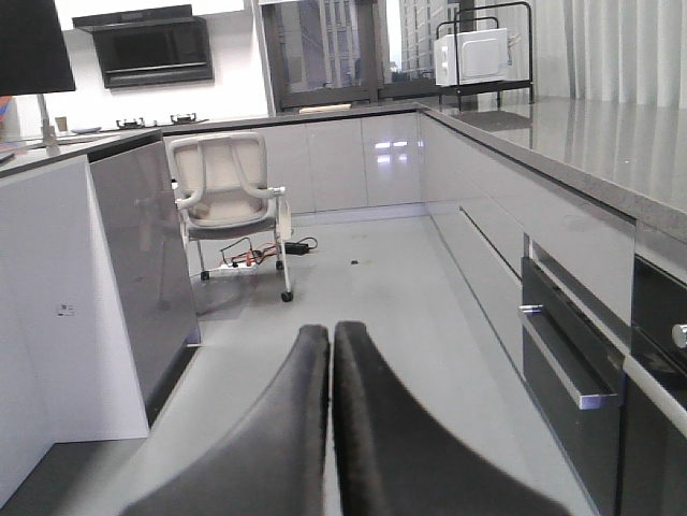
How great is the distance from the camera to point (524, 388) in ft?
5.602

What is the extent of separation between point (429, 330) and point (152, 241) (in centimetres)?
113.4

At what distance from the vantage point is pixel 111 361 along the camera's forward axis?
1.632m

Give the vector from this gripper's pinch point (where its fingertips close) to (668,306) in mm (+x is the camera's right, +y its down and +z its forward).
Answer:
(472, 73, 629)

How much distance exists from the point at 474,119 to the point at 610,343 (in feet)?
4.183

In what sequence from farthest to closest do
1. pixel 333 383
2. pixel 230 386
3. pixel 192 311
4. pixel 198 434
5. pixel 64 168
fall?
pixel 192 311, pixel 230 386, pixel 198 434, pixel 64 168, pixel 333 383

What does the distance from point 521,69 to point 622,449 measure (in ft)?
8.132

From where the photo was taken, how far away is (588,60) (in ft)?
7.745

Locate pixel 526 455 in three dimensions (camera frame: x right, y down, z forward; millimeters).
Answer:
(520, 590, 1425)

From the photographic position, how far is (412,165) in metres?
3.767

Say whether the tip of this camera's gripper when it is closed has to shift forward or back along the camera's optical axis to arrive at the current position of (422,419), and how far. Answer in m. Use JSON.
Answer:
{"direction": "back", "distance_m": 0.039}

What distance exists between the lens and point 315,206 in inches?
153.24

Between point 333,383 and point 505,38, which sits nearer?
point 333,383

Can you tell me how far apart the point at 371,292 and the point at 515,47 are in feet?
5.227

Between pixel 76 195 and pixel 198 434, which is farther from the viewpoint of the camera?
pixel 198 434

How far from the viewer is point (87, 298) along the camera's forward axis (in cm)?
157.1

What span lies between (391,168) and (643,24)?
203.7cm

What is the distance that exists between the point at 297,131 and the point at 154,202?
1.958 metres

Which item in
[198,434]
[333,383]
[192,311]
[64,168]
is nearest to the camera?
[333,383]

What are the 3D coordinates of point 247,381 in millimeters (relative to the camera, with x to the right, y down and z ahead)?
(-307, 539, 1947)

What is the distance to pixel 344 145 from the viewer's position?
12.268 ft

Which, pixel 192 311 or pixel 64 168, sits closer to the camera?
pixel 64 168

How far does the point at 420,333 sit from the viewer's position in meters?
2.148

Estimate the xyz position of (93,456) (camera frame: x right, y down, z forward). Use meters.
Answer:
(-0.722, 0.677, 1.627)

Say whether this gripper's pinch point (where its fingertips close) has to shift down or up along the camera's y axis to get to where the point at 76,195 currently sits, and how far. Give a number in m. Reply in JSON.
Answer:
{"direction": "up", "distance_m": 0.136}

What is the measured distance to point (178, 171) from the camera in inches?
94.90

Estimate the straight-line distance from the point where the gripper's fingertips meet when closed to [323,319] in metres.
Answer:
2.282
